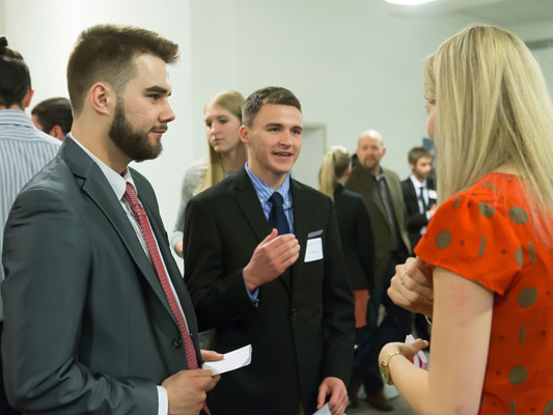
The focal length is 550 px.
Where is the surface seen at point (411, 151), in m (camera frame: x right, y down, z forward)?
(1.51, -0.62, 6.11)

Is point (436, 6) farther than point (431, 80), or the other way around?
point (436, 6)

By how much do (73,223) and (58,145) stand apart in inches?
51.0

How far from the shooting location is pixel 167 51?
4.70 ft

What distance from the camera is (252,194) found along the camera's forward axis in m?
1.94

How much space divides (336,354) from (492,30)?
46.7 inches

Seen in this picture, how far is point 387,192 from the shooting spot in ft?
15.8

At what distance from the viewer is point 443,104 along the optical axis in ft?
3.56

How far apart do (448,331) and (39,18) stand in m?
5.13

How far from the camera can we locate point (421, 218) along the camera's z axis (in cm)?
508

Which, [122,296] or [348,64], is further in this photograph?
[348,64]

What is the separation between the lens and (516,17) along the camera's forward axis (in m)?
10.1

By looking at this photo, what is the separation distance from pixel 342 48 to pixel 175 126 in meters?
3.99

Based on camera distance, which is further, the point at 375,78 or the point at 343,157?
the point at 375,78

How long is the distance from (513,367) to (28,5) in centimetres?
541

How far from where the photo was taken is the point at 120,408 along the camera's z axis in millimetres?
1102

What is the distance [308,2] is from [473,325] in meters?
7.02

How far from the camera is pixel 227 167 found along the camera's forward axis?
9.60 feet

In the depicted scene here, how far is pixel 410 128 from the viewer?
9.48 m

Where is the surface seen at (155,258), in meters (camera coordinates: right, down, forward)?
(-0.29, 0.12, 1.32)

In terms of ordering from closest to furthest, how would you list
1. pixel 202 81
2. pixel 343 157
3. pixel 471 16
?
pixel 343 157 → pixel 202 81 → pixel 471 16

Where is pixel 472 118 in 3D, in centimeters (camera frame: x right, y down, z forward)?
(38, -17, 105)

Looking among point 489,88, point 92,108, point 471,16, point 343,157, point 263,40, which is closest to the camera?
point 489,88
